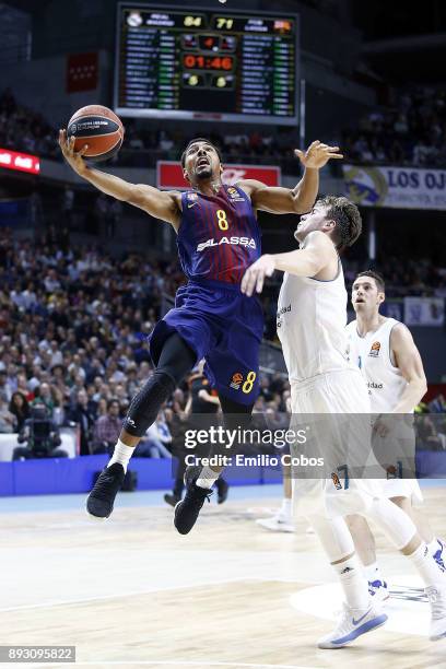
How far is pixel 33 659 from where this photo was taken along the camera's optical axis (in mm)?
4652

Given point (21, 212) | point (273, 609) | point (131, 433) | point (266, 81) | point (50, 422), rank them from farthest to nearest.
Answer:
point (21, 212) → point (266, 81) → point (50, 422) → point (273, 609) → point (131, 433)

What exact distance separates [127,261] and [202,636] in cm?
1789

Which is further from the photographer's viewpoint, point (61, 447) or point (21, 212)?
point (21, 212)

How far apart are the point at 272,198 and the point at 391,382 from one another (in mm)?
1492

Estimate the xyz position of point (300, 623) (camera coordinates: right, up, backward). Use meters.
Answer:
(0.45, -1.69, -5.73)

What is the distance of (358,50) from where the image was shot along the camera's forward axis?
103 feet

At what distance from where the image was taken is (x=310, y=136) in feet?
97.2

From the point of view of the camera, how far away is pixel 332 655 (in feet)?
16.4

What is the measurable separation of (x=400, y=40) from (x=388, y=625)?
28.3 meters

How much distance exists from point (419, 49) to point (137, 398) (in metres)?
28.9

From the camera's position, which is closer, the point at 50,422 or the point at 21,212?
the point at 50,422

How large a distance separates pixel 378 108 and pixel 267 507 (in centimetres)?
2035

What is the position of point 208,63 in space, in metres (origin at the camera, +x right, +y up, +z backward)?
(-0.28, 5.13, -18.53)

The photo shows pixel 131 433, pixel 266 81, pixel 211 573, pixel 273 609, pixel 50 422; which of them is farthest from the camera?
pixel 266 81

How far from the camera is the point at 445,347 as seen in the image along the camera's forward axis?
85.8 ft

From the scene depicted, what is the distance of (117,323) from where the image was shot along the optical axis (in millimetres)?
19594

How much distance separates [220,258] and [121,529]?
20.0 feet

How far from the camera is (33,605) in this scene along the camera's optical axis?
20.2 ft

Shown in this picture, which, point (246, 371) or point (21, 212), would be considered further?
point (21, 212)

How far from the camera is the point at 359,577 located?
5.32 meters

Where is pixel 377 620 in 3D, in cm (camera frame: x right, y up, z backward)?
(84, -155, -530)

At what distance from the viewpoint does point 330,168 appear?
24859 mm
